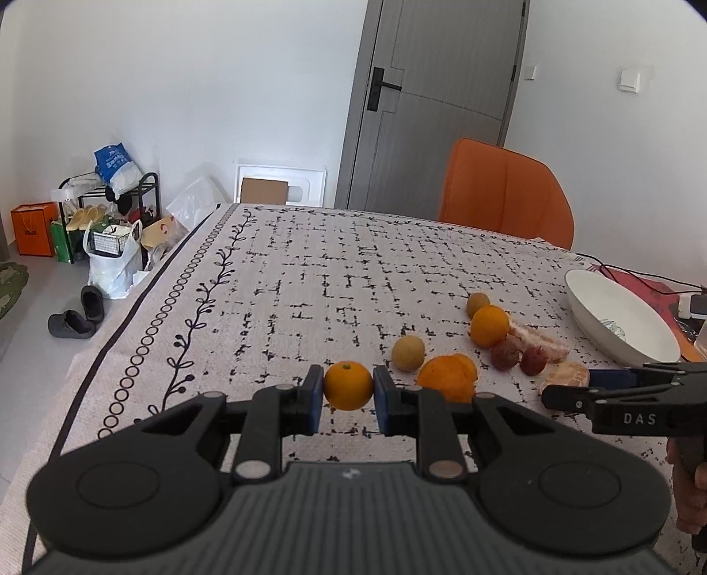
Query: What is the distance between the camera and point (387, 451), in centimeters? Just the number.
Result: 18.3
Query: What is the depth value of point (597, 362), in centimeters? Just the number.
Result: 28.3
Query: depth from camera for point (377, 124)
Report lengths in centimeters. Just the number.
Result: 152.7
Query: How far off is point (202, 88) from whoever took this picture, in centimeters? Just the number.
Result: 131.9
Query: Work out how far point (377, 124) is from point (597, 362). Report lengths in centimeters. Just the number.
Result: 157.2
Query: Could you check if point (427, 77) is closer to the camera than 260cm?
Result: Yes.
